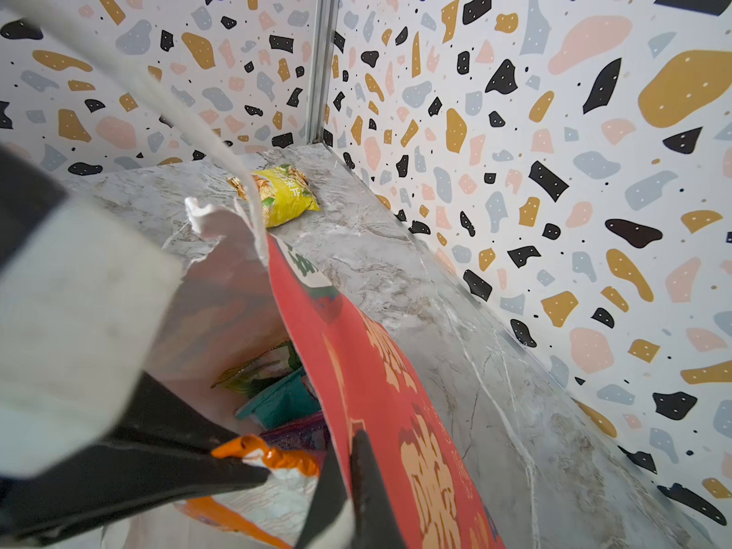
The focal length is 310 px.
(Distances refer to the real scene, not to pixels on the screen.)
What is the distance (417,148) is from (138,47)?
49.7 centimetres

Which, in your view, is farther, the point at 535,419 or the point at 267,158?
the point at 267,158

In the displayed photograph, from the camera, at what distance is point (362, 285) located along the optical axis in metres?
0.49

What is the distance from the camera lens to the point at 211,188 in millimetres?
552

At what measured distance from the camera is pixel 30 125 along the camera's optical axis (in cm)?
46.4

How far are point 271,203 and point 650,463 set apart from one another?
2.070 feet

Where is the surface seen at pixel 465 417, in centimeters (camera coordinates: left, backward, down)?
(-12.2, -39.4, 16.8)

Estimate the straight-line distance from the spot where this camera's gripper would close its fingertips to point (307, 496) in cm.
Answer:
5.8

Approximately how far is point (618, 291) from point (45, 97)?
2.839ft

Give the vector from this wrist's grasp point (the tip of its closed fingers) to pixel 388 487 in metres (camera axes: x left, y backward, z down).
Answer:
(-0.011, 0.000, 0.011)

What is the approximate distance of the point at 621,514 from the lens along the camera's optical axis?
0.37m

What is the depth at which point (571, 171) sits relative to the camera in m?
0.40

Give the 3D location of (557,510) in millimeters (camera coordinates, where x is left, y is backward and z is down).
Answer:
(-210, -353, 243)

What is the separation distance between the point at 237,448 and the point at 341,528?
7.0 cm

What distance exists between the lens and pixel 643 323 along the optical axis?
1.266ft

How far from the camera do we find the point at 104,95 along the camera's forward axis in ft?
1.64

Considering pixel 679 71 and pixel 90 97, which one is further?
pixel 90 97

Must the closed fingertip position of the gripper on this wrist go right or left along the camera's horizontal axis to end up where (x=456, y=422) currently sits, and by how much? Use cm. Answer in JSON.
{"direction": "right", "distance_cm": 11.5}

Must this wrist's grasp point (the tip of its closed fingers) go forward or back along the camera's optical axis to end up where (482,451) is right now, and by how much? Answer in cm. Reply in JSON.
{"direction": "forward", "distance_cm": 27.7}

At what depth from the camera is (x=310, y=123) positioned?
754mm

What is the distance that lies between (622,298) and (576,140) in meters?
0.19

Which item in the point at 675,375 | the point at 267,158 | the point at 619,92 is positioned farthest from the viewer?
the point at 267,158

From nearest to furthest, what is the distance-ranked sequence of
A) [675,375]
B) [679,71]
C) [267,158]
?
1. [679,71]
2. [675,375]
3. [267,158]

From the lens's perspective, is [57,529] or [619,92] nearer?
[57,529]

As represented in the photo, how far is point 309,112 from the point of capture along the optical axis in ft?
2.42

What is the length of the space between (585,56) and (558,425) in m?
0.42

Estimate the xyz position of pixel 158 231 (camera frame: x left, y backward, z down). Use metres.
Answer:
(0.323, -0.459, -0.062)
